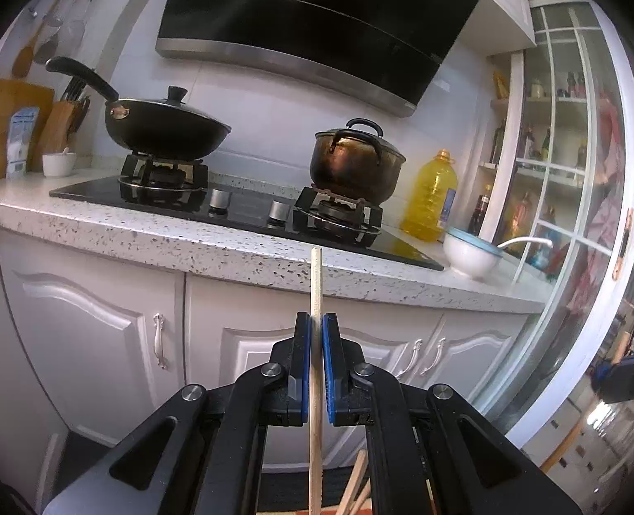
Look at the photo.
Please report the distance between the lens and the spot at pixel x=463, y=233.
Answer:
0.460 m
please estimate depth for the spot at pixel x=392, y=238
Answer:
0.613 m
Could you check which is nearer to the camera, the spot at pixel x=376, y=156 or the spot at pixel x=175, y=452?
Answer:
the spot at pixel x=175, y=452
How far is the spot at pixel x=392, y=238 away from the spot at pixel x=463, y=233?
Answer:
0.190 m
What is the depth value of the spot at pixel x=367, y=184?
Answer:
0.537 m
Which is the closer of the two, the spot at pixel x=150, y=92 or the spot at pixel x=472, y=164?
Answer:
the spot at pixel x=150, y=92
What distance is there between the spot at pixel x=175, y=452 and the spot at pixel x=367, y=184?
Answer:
0.558 m
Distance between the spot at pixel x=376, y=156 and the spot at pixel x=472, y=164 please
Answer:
0.765 m
